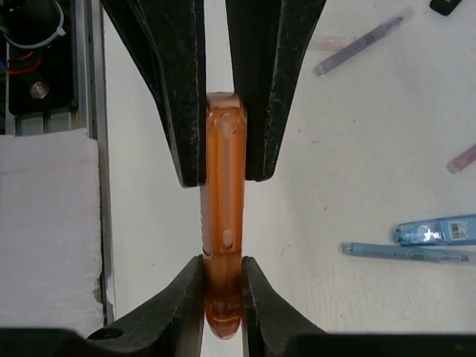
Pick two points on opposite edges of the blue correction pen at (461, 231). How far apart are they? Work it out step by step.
Actual span: about 2.5 cm
Edge pixels: (461, 216), (461, 245)
Apparent span = 245 - 216 = 29 px
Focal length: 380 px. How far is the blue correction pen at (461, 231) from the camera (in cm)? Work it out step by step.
Depth = focal length * actual span / apparent span = 380 * 2.5 / 29 = 32.8 cm
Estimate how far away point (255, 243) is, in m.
0.342
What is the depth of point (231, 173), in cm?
10.6
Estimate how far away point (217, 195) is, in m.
0.109
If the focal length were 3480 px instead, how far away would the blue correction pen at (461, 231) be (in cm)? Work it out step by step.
Depth = focal length * actual span / apparent span = 3480 * 2.5 / 29 = 300.0 cm
